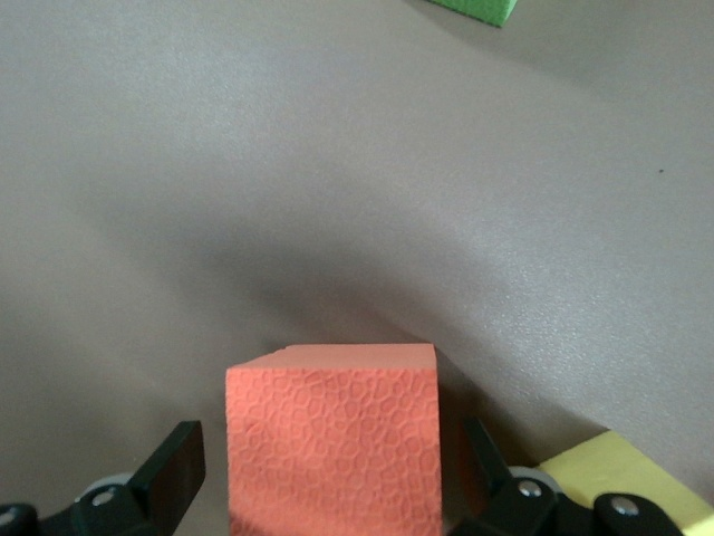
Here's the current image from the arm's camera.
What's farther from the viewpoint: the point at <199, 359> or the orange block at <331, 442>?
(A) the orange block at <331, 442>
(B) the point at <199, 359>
B

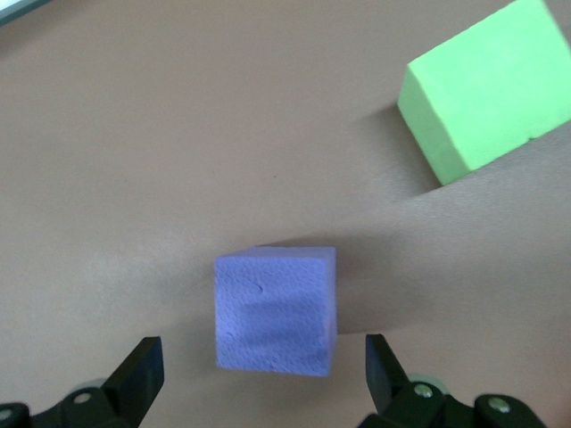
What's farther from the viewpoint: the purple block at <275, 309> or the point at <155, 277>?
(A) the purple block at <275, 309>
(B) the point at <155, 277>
B

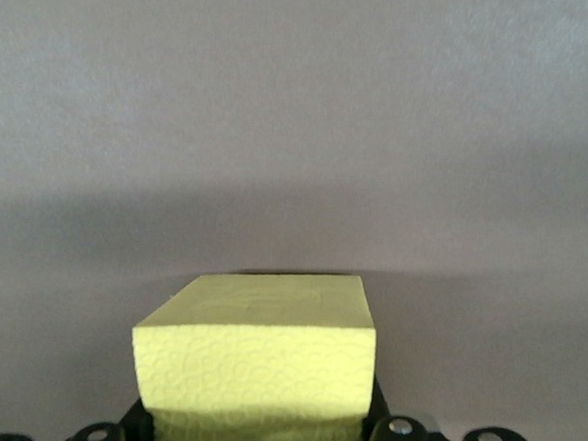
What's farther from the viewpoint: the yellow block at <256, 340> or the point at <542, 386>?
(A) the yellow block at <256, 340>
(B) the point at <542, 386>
B

